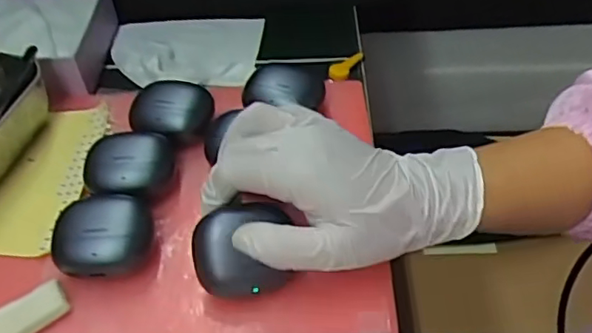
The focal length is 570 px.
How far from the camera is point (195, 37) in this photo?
49.2cm

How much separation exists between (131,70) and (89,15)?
0.070m

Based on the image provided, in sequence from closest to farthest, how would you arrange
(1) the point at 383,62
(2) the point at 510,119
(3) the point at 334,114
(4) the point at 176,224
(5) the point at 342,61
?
(4) the point at 176,224 → (3) the point at 334,114 → (5) the point at 342,61 → (1) the point at 383,62 → (2) the point at 510,119

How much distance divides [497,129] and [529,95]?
4.03 inches

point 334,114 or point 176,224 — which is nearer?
point 176,224

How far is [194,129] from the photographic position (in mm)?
391

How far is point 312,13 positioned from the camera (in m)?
0.538

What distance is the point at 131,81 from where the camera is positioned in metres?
0.461

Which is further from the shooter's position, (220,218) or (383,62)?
(383,62)

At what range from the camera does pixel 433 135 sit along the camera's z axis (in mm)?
1058

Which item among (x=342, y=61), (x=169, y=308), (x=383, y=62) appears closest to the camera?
(x=169, y=308)

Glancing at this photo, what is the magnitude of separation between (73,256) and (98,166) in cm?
6.3

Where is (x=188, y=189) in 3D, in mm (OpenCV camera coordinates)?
(-71, 15, 377)

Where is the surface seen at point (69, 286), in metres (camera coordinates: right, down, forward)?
(-0.130, 0.069, 0.328)

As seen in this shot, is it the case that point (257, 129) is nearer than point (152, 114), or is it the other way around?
point (257, 129)

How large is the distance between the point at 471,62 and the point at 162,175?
2.603 feet

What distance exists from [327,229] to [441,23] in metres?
0.746

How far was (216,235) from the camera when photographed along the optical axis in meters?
0.309

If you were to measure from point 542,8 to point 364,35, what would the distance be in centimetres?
29.2

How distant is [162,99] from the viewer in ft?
1.282

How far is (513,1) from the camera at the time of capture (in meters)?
0.924

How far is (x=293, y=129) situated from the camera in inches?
12.56

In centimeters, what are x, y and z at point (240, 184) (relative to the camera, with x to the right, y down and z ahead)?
(-3.0, 1.0, 30.5)
